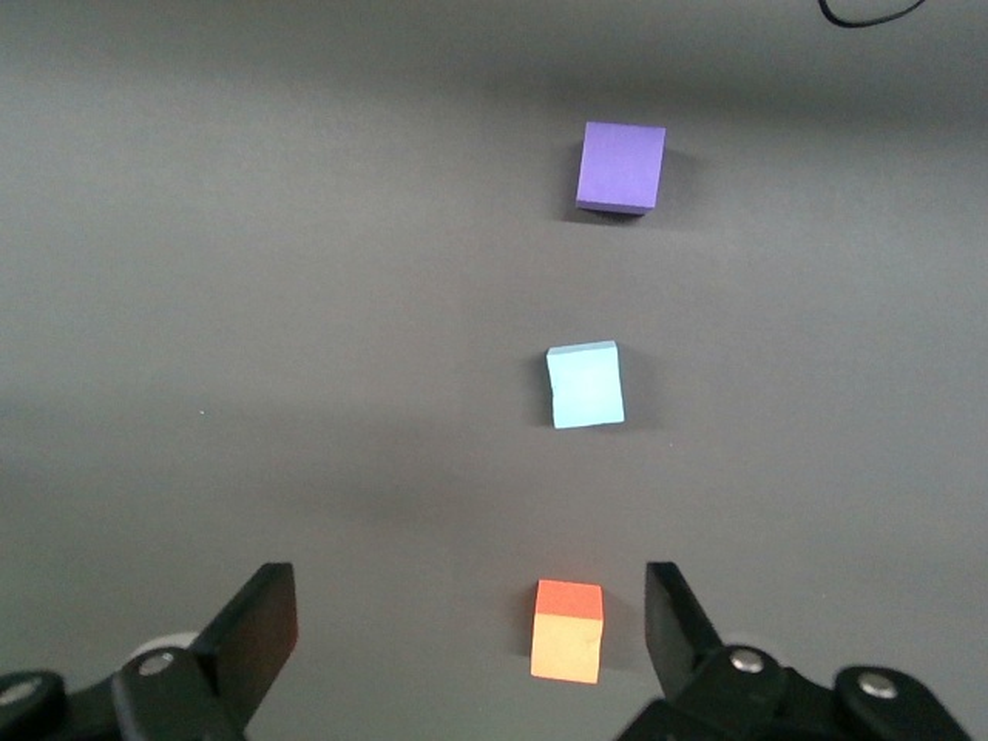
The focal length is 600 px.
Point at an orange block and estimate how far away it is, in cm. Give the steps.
Position in the image: (567, 632)
Opposite edges: (563, 679), (572, 582)
Size in the image = √((572 - 563)² + (679 - 582)²) = 97 px
Actual size ≈ 8.5 cm
Distance from the camera = focal length · actual size / size in the image = 600 · 8.5 / 97 = 52.6 cm
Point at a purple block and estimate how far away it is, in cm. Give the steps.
Position in the image: (622, 155)
Opposite edges: (615, 212), (626, 125)
Size in the image = √((626 - 615)² + (212 - 125)²) = 88 px
Actual size ≈ 6.6 cm
Distance from the camera = focal length · actual size / size in the image = 600 · 6.6 / 88 = 45.0 cm
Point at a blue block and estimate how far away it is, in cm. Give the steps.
Position in the image: (584, 374)
Opposite edges: (581, 345), (590, 425)
Size in the image = √((590 - 581)² + (425 - 345)²) = 81 px
Actual size ≈ 6.6 cm
Distance from the camera = focal length · actual size / size in the image = 600 · 6.6 / 81 = 48.9 cm
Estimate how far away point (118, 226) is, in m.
0.586
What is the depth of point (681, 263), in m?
0.526
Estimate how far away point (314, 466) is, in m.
0.599
